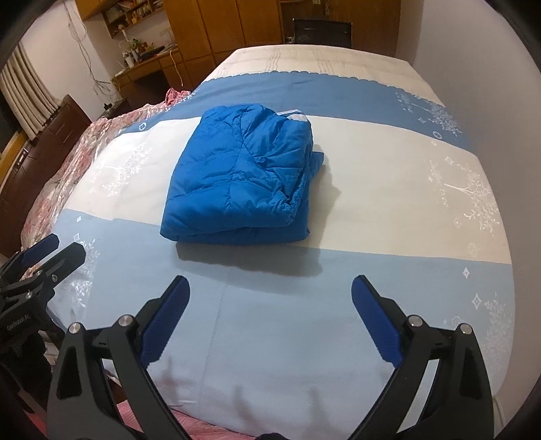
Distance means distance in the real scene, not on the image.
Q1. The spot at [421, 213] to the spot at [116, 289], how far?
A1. My estimate is 61.8 cm.

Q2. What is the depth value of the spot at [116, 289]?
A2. It's roughly 32.2 cm from the lens.

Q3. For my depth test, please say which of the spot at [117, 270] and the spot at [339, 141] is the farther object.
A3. The spot at [339, 141] sits farther back.

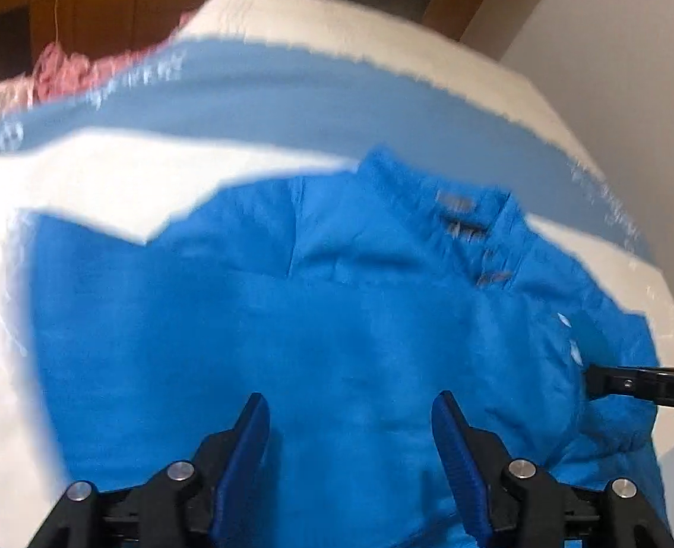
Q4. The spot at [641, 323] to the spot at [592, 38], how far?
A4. My estimate is 157.4 cm.

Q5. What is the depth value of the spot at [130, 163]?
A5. It's roughly 26.3 cm from the lens.

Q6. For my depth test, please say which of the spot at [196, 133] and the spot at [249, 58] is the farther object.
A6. The spot at [249, 58] sits farther back.

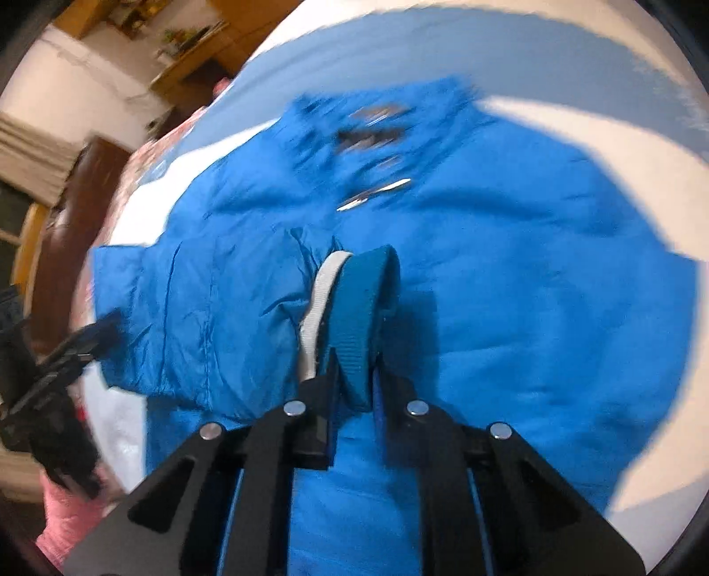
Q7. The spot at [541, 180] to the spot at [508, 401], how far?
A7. My estimate is 14.3 cm.

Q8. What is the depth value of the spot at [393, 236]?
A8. It's roughly 17.8 cm from the lens.

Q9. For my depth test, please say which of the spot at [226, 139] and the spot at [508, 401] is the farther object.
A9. The spot at [226, 139] sits farther back.

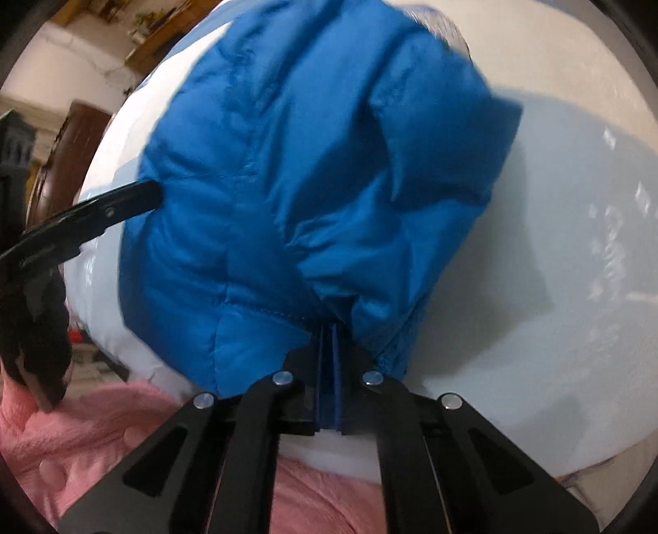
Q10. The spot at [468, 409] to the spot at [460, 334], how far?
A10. My estimate is 8.9 cm.

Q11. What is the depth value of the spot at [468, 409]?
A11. It's roughly 6.1 cm from the lens.

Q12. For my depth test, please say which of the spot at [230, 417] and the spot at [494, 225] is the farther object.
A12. The spot at [494, 225] sits farther back.

